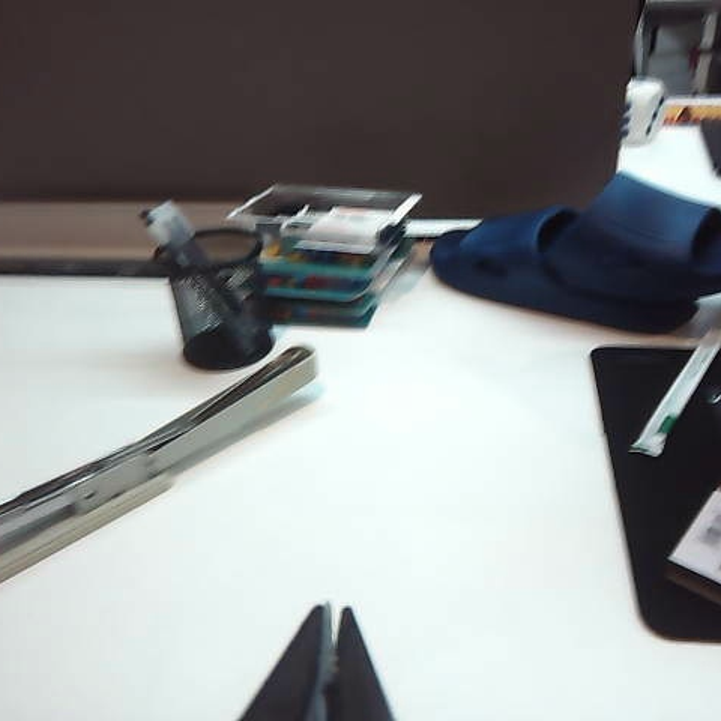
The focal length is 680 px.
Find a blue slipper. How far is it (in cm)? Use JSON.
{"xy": [604, 256], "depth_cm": 59.5}
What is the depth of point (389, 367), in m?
0.584
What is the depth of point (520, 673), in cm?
33.6
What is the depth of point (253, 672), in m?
0.345
